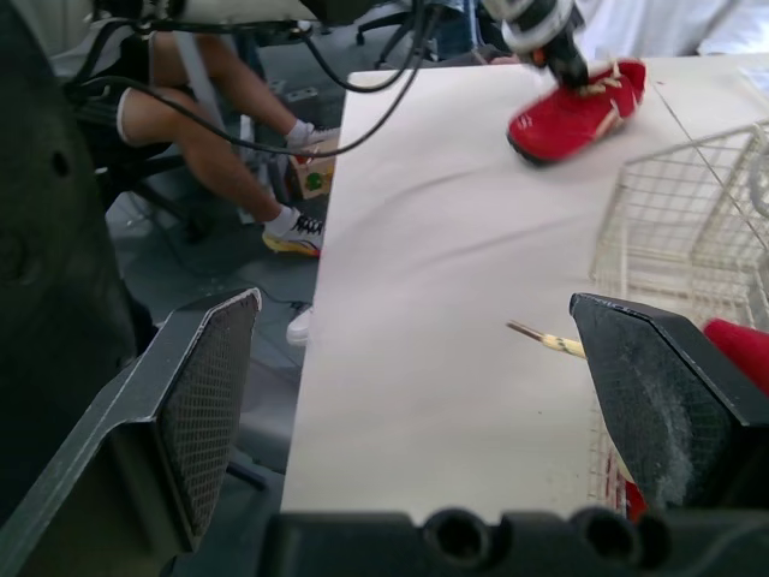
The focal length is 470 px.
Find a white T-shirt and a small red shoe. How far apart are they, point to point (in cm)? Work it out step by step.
White T-shirt: pixel (639, 29), depth ≈ 83.4 cm
Small red shoe: pixel (570, 119), depth ≈ 45.4 cm
Gap in the image plane ≈ 41.0 cm
Depth gap = 83.4 − 45.4 = 38.0 cm
Total distance = √(gap in the image plane² + depth gap²) = √(41.0² + 38.0²) = 55.9 cm
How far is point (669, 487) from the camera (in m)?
0.07
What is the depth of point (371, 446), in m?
0.30
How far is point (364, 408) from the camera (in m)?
0.32
